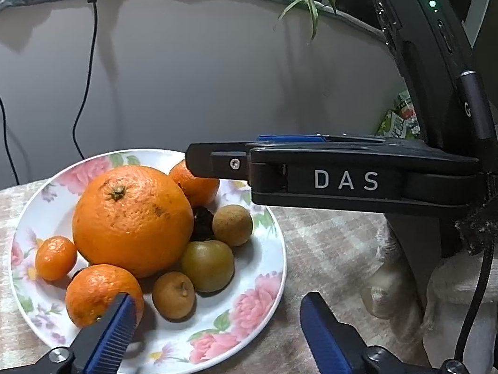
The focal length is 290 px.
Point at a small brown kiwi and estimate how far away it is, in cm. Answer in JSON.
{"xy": [172, 293], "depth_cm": 15.2}
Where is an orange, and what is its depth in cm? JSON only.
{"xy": [134, 217], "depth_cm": 14.4}
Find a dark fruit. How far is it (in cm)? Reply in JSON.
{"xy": [204, 217], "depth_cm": 19.7}
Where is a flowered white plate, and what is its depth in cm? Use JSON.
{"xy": [227, 319], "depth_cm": 15.3}
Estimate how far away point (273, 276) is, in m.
0.169
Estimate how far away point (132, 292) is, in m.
0.127
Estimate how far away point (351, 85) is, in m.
0.549
